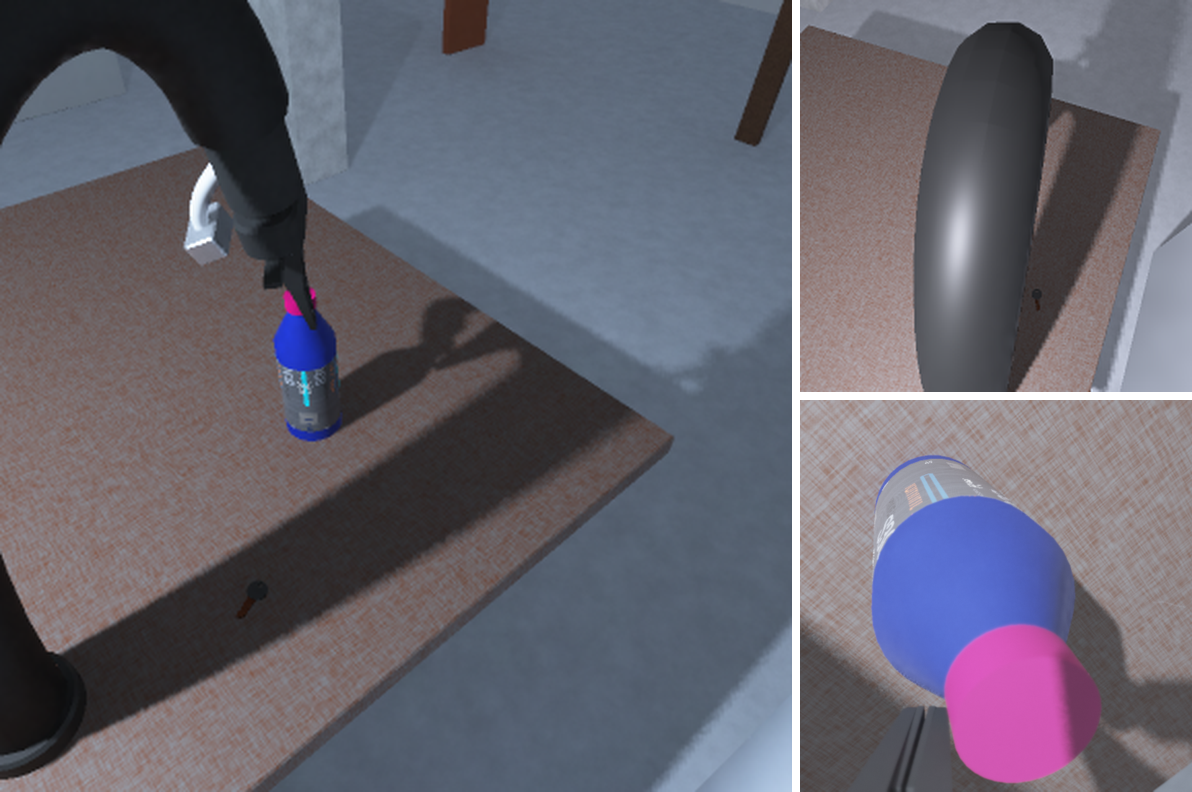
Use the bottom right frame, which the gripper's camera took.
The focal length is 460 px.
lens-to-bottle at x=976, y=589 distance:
11 cm
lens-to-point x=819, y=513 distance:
23 cm
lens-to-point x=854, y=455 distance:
22 cm
